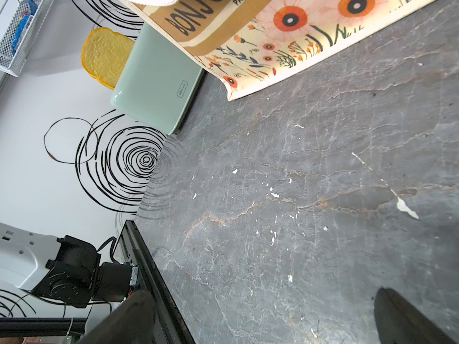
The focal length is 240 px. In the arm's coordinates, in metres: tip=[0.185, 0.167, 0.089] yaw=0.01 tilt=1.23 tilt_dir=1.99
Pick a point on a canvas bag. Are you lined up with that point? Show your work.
Canvas bag: at (257, 15)
Where the gripper would land if lowered vertically: (371, 313)
Gap right in the picture ≈ -0.013 m
Gap up in the picture ≈ 0.231 m
Picture right, in the arm's axes = (cos(yaw), sin(yaw)) = (cos(0.01), sin(0.01)) = (1.000, 0.010)
Picture up, in the arm's axes = (-sin(yaw), cos(yaw)) = (-0.010, 1.000)
Move = gap right * picture right + gap up * picture up = -0.013 * (1.000, 0.010) + 0.231 * (-0.010, 1.000) = (-0.015, 0.231) m
New position = tip + move = (0.185, 0.167) + (-0.015, 0.231) = (0.170, 0.398) m
Distance to move = sqrt((-0.015)^2 + 0.231^2) = 0.231 m
Lined up (within 0.02 m)? 0.231 >= 0.02, so no
